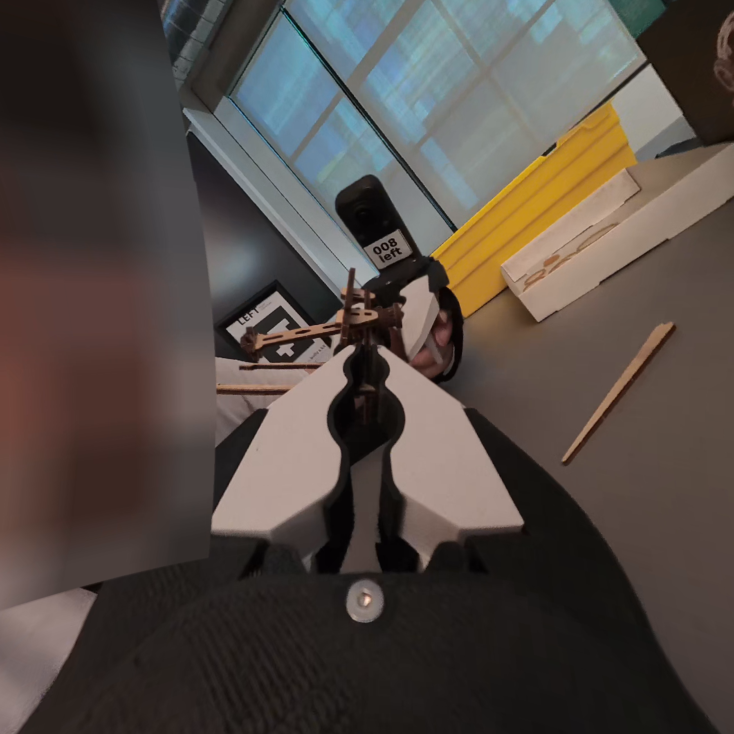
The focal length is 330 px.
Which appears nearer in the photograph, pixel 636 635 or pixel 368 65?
pixel 636 635

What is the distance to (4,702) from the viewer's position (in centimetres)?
19.1

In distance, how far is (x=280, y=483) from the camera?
0.238 ft

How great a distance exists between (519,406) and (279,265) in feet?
4.769

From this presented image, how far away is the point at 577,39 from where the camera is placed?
7.035 feet

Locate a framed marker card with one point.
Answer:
(268,327)

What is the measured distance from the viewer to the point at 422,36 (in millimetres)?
2338

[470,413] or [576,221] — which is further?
[576,221]

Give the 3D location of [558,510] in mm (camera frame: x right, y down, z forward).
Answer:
(39, 29, 66)

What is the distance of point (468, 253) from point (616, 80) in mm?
2811

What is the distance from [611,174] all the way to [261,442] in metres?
0.516

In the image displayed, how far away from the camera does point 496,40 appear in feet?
7.378

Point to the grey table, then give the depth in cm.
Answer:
(616, 510), 12.9 cm

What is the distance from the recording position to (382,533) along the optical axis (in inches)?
8.84

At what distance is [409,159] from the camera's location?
2.622 meters

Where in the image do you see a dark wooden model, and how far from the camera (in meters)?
(354, 319), 0.148 meters

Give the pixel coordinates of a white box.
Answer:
[616,242]

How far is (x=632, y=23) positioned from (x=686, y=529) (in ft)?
1.125

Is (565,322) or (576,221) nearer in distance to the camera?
(565,322)

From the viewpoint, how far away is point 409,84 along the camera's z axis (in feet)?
8.048

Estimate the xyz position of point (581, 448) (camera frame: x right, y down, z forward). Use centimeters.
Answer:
(10.8, 4.2, 16.4)

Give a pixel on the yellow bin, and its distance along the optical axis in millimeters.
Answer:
[530, 234], 444 millimeters
